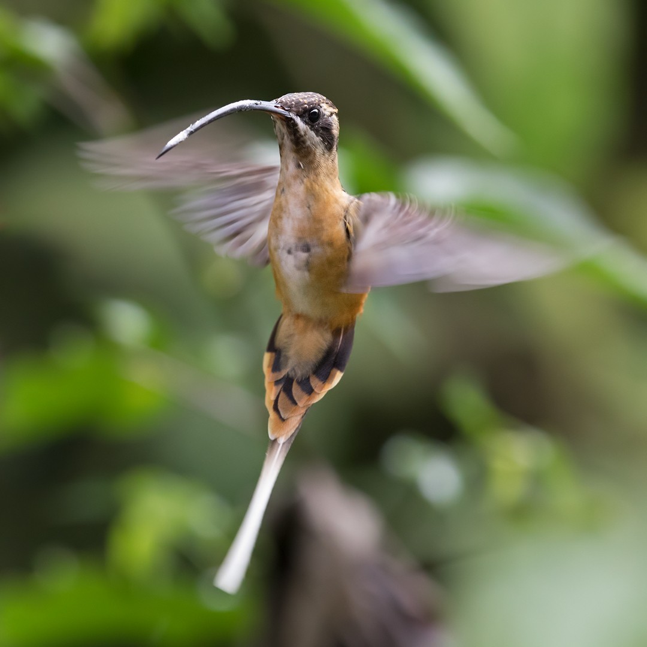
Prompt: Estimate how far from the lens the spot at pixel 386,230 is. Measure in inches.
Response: 12.0 inches from the camera.

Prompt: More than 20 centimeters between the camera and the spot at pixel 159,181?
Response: Yes

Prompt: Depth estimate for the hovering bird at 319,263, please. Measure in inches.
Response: The hovering bird at 319,263 sits about 12.3 inches away.

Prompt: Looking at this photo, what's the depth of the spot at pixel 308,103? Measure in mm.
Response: I'd say 292 millimeters.

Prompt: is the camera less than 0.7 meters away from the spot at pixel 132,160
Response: Yes

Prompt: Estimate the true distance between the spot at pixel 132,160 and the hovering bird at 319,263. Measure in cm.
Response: I get 7.6 centimeters.

